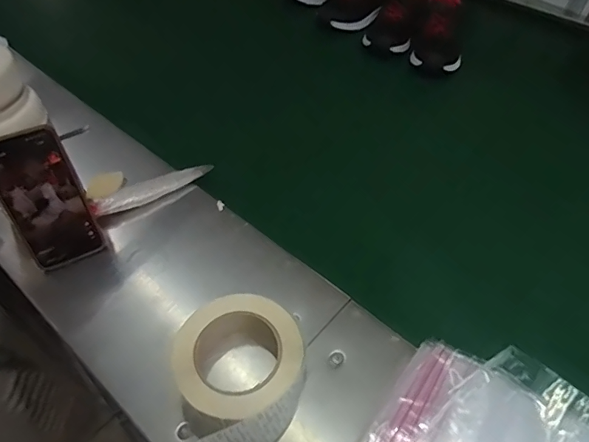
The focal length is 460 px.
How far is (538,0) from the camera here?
941 mm

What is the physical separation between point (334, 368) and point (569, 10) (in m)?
0.886

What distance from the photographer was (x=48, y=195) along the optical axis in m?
0.483

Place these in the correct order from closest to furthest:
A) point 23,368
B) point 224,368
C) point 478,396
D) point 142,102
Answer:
point 478,396 → point 224,368 → point 23,368 → point 142,102

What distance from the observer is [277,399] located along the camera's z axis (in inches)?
15.58

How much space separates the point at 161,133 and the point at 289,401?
0.819 m

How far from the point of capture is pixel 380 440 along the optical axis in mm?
382

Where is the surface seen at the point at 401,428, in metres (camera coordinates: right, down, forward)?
(0.089, 0.173, 0.387)

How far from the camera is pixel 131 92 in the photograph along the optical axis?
1.025m

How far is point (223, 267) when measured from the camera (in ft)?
1.738

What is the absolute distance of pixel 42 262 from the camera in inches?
20.35

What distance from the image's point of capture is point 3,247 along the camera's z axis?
0.593m

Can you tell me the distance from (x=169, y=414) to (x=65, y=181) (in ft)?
0.874

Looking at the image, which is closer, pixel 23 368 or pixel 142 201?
pixel 142 201

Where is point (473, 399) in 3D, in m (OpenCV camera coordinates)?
(0.154, 0.153, 0.400)

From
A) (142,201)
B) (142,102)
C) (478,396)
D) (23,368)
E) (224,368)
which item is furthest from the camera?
(142,102)

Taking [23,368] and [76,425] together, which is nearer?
[23,368]

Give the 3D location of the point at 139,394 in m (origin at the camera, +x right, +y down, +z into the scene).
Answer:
(-0.149, 0.166, 0.434)

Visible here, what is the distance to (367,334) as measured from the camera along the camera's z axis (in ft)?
1.583

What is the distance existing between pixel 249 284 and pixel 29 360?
0.488 metres

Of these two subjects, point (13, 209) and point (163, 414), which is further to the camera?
point (13, 209)

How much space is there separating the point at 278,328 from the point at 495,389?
196 mm

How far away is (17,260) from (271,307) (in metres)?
0.376
